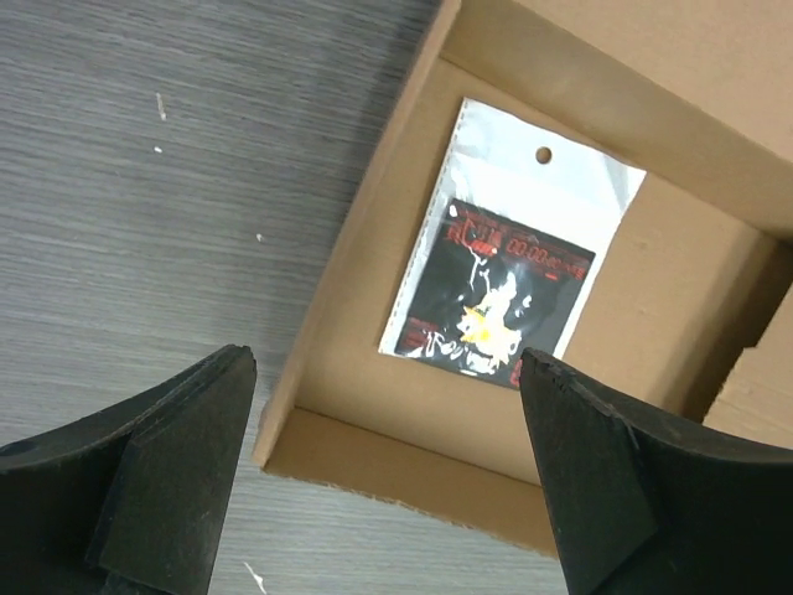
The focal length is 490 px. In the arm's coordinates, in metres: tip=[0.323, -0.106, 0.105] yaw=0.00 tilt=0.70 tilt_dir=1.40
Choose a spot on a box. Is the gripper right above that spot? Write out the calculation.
Box: at (673, 89)
Going straight down, the gripper lands at: (362, 304)
Gap right in the picture ≈ 0.100 m
Gap up in the picture ≈ 0.086 m
Picture right, in the arm's axes = (cos(yaw), sin(yaw)) = (cos(0.00), sin(0.00)) = (1.000, 0.000)
Picture up, in the arm's axes = (-sin(yaw), cos(yaw)) = (0.000, 1.000)
Move = gap right · picture right + gap up · picture up = 0.100 · (1.000, 0.000) + 0.086 · (0.000, 1.000) = (0.100, 0.086) m
New position = tip + move = (0.323, -0.106) + (0.100, 0.086) = (0.423, -0.020) m
Length of the move = √(0.100² + 0.086²) = 0.132 m
Lined up (within 0.02 m)? 0.132 ≥ 0.02, so no
